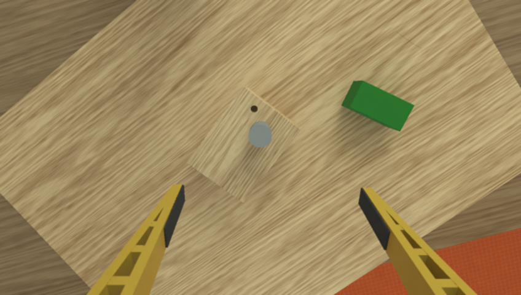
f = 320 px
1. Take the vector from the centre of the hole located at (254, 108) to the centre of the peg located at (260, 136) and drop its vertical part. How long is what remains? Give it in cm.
2.4
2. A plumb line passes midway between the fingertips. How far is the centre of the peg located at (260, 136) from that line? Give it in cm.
0.7
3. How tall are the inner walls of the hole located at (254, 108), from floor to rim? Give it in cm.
1.2
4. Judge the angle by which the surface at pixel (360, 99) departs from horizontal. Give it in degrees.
0
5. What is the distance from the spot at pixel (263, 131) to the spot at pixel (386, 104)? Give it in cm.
14.0
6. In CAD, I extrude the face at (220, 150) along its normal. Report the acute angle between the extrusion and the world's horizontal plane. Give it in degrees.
90
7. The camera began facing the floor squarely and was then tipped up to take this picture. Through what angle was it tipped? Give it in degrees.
11
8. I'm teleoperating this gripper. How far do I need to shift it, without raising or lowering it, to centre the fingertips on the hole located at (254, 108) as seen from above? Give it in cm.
2.6
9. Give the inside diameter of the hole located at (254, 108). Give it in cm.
0.7
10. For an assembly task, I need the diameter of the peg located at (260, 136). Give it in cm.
2.2
